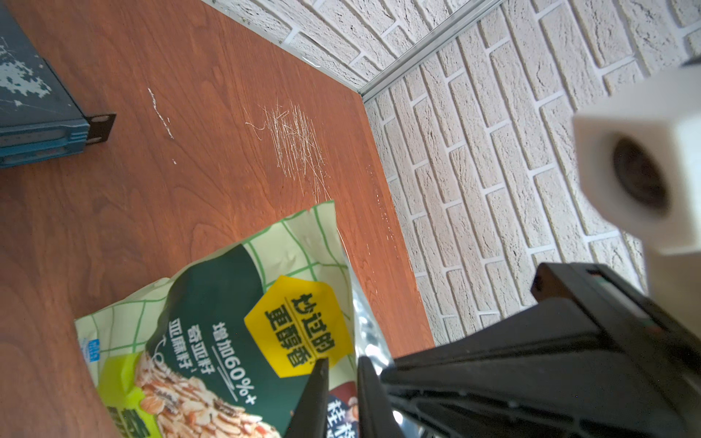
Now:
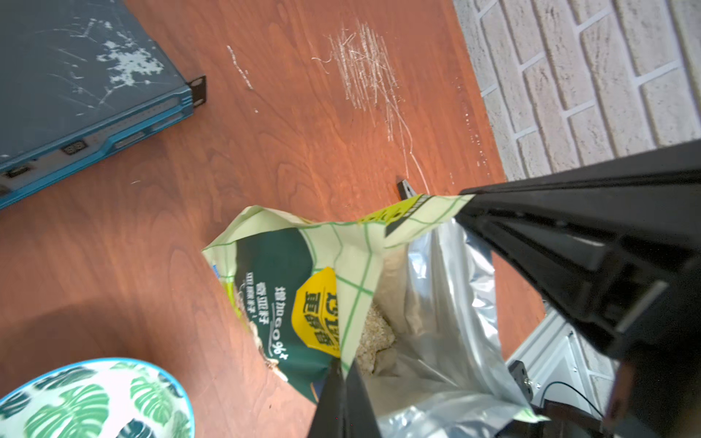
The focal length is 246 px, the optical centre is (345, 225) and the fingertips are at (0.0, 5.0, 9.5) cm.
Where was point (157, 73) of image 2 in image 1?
[39, 97]
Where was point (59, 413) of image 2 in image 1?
out of view
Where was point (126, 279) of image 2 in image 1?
out of view
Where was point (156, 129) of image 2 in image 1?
[13, 162]
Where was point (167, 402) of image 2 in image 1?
out of view
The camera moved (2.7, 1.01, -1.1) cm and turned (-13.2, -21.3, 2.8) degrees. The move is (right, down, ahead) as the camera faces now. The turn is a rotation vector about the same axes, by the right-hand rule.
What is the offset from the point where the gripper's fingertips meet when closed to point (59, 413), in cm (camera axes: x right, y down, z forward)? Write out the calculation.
In image 1: out of view, so can't triangulate
Depth ≈ 17.7 cm
Right of the camera ≈ -20.7 cm
Down from the camera ≈ 12.7 cm
Offset = (right, down, depth) − fingertips = (-20.7, 12.7, 17.7) − (0.0, 5.0, 9.5) = (-20.7, 7.7, 8.2) cm
Between the fingers? no
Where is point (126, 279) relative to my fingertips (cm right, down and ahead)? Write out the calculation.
In image 1: out of view, so can't triangulate
Depth ≈ 22.0 cm
Right of the camera ≈ -19.6 cm
Down from the camera ≈ 4.5 cm
Offset = (right, down, depth) − fingertips = (-19.6, 4.5, 22.0) − (0.0, 5.0, 9.5) = (-19.6, -0.5, 12.5) cm
Between the fingers? no
